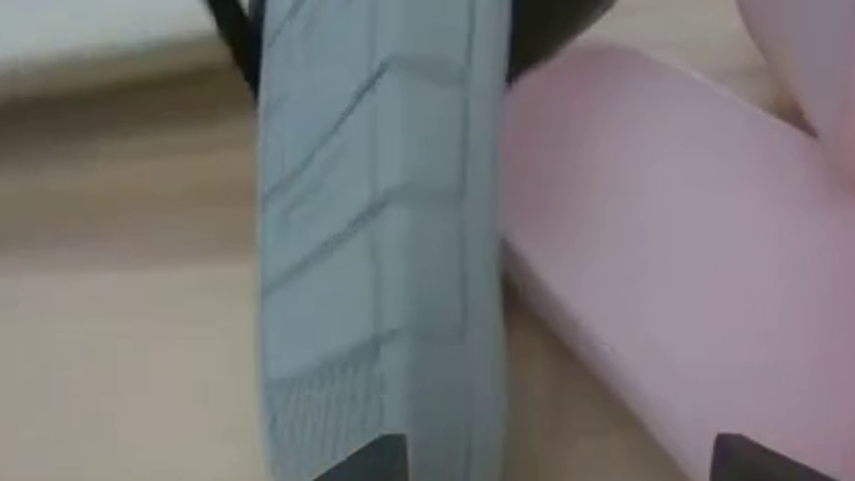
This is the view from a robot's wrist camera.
How far must I push the gripper forward so the fingertips line up with the grey slide at (385, 235), in cm? 2.8 cm.
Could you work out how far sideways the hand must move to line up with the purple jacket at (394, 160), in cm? I don't see a purple jacket.
